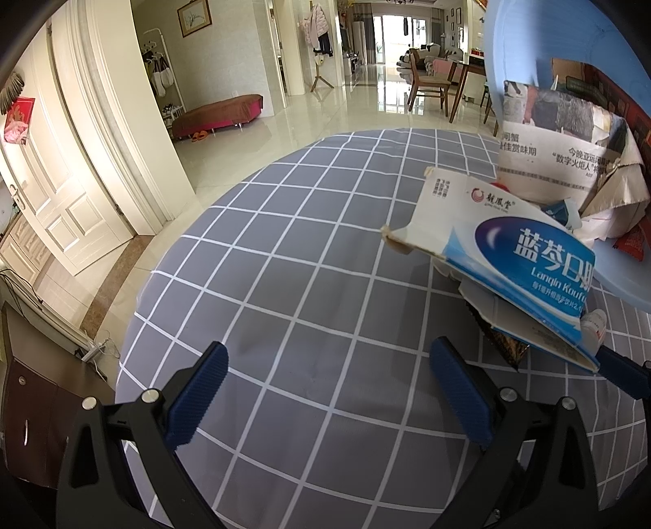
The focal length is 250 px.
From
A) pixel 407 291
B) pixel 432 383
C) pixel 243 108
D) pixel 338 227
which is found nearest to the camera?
pixel 432 383

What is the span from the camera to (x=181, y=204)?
138.4cm

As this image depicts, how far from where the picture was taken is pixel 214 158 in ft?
6.106

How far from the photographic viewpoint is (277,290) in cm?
14.0

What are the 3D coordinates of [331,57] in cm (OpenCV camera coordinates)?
(3.7, -319.9, 270.1)

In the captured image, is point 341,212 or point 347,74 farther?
point 347,74

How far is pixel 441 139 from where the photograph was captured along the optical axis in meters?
0.256

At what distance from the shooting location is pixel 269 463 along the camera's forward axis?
84mm

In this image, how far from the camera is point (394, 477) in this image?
7.6 cm

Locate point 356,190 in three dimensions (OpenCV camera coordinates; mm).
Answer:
(22, -65, 192)

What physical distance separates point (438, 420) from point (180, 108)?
3.468m

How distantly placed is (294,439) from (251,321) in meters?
0.065

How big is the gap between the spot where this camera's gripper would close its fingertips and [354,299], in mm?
25

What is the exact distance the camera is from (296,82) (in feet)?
9.270

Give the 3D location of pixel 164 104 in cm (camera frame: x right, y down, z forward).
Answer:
(-205.1, -208.6, 206.7)

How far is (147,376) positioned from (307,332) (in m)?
0.102

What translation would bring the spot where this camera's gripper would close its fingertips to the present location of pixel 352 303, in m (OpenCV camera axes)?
(0.013, -0.018, 0.000)

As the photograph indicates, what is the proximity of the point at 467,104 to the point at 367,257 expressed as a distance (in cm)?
384.8

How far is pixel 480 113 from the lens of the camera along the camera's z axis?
226.0cm

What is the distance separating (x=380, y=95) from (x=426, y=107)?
0.713 metres

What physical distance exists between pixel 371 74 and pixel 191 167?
12.412 feet

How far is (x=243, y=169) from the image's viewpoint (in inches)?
63.94

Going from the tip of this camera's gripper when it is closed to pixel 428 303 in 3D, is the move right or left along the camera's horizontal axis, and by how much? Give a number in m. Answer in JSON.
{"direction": "right", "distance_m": 0.053}

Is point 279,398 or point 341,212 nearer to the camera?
point 279,398

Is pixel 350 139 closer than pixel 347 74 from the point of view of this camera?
Yes

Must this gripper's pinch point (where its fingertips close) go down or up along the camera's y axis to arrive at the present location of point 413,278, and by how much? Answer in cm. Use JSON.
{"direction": "up", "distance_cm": 3.1}

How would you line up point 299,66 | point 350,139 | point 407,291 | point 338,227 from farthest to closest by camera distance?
point 299,66, point 350,139, point 338,227, point 407,291
